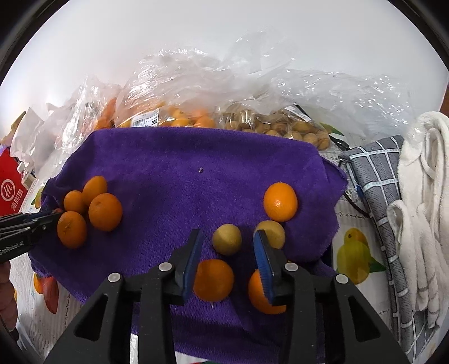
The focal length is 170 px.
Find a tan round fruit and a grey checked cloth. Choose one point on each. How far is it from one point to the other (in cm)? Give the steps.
Tan round fruit: at (226, 238), depth ~ 13.0 cm
Grey checked cloth: at (373, 179), depth ~ 14.7 cm
Gap across the image ~ 17.6 cm
Depth gap = 14.7 - 13.0 = 1.7 cm
Distance = sqrt(gap across the image**2 + depth gap**2) = sqrt(17.6**2 + 1.7**2) = 17.7 cm
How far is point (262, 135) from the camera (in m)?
0.18
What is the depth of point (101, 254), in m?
0.13
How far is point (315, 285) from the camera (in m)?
0.07
